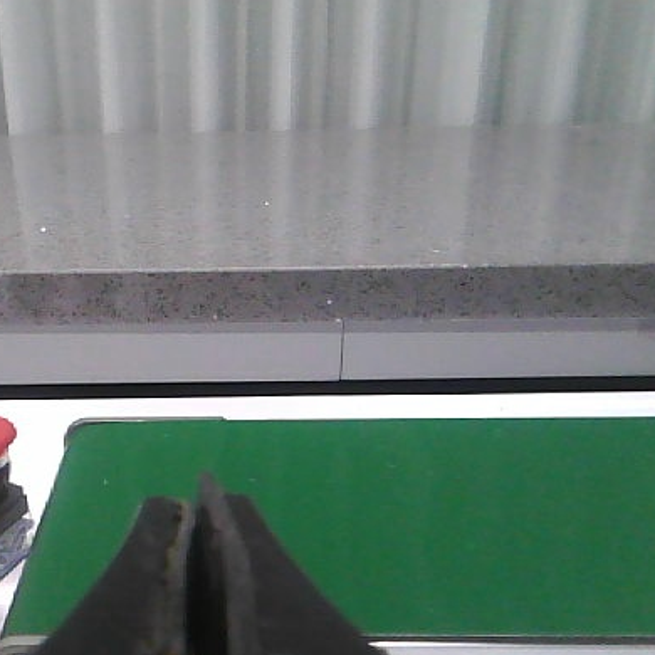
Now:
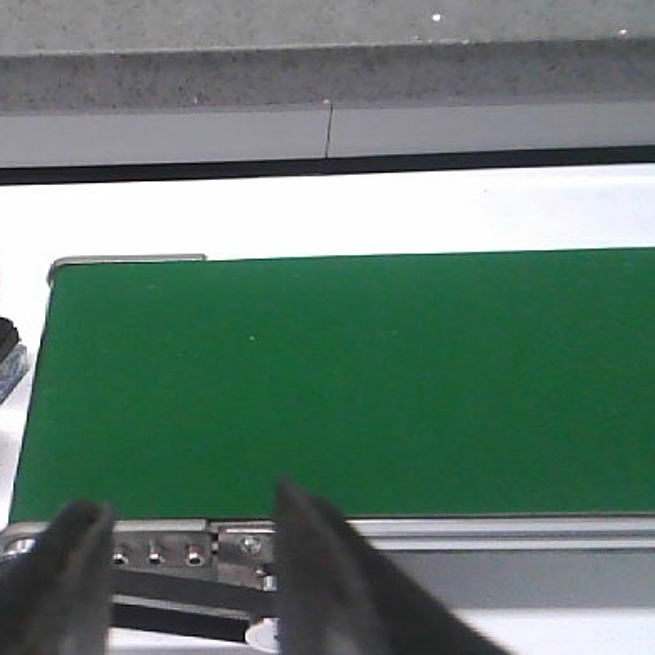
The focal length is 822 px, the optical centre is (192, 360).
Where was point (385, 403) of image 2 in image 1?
[419, 539]
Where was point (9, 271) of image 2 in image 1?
[23, 465]
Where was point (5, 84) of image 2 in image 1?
[39, 299]
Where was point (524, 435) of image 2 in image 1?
[577, 569]
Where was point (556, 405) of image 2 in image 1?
[607, 543]
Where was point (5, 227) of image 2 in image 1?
[24, 430]
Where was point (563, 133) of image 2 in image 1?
[568, 358]
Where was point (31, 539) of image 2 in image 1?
out of view
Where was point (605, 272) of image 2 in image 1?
[634, 437]
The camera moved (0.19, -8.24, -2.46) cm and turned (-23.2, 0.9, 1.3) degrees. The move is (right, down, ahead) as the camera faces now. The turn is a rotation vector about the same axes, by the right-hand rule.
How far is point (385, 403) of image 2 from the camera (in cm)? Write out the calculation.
Match in image 1: (419, 539)
Lens distortion: small
Without the rotation = (419, 539) rotated by (23.2, -0.9, -1.3) degrees = (404, 196)
Disparity in y = 196 - 403 = -207 px
Pixels from centre = 196 - 360 = -164 px
Depth = (focal length * move down - pixels from centre * move ahead) / disparity = (822 * (-8.24) - (-164) * (-2.46)) / (-207) = (-6773.28 - 403.44) / (-207) = -7176.72 / (-207) = 34.7 cm
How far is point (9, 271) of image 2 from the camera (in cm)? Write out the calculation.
Match in image 1: (23, 465)
Lens distortion: small
Without the rotation = (23, 465) rotated by (23.2, -0.9, -1.3) degrees = (3, 130)
Disparity in y = 130 - 271 = -141 px
Pixels from centre = 130 - 360 = -230 px
Depth = (focal length * move down - pixels from centre * move ahead) / disparity = (822 * (-8.24) - (-230) * (-2.46)) / (-141) = (-6773.28 - 565.8) / (-141) = -7339.08 / (-141) = 52.1 cm
